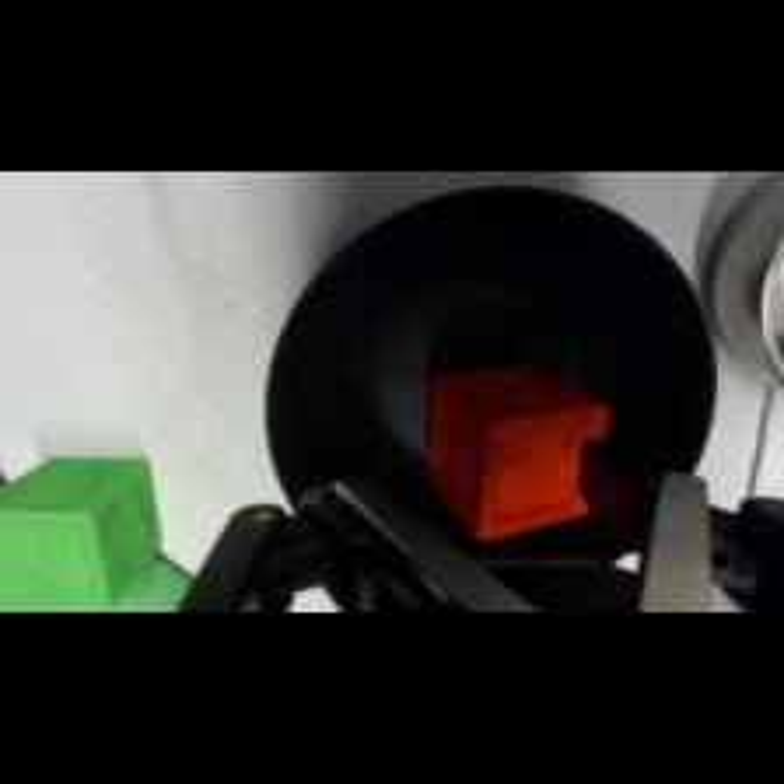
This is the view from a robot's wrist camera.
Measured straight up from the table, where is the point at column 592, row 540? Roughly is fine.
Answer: 6 cm.
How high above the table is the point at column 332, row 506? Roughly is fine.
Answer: 13 cm.
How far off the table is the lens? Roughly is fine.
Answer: 22 cm.
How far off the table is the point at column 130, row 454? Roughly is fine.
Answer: 0 cm.
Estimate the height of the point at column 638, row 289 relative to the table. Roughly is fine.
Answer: 4 cm.
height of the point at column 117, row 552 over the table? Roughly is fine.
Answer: 4 cm.
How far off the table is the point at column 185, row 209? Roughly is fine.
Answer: 0 cm.
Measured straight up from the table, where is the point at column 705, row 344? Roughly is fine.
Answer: 6 cm.
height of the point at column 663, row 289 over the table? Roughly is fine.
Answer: 5 cm.
